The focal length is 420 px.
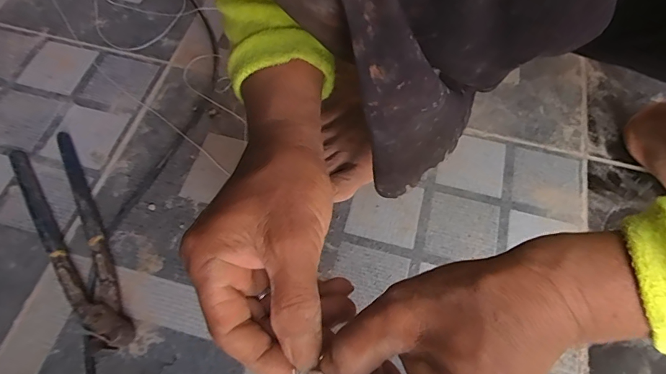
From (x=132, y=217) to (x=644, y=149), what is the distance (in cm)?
53.0

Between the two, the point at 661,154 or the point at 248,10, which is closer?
the point at 248,10

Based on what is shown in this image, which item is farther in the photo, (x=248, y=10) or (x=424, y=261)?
(x=424, y=261)

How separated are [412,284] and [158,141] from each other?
37.3 centimetres

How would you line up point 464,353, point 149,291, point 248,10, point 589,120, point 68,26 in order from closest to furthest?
1. point 464,353
2. point 248,10
3. point 149,291
4. point 589,120
5. point 68,26

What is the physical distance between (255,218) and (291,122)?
6.1 centimetres

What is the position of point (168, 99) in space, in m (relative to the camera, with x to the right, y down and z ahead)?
(-0.192, -0.102, 0.498)

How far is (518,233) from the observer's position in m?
0.428

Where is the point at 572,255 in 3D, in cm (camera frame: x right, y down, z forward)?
(10.4, 3.0, 18.0)

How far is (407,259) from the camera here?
16.23 inches

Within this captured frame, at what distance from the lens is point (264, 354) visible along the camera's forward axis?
0.201m

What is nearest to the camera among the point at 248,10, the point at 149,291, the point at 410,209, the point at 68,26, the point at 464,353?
the point at 464,353

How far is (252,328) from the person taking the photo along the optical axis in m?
0.204

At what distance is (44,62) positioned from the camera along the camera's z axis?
513 mm

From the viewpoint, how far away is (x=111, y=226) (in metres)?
0.422

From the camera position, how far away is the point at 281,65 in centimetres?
25.2

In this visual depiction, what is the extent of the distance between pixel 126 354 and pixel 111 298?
0.050 m

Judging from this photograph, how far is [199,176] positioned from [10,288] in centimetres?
19.7

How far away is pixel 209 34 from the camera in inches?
21.13

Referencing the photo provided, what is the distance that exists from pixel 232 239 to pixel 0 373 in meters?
0.305

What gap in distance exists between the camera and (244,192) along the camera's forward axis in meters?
0.209

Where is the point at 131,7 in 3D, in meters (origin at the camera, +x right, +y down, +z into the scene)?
(-0.263, -0.235, 0.561)

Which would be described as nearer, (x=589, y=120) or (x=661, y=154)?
(x=661, y=154)
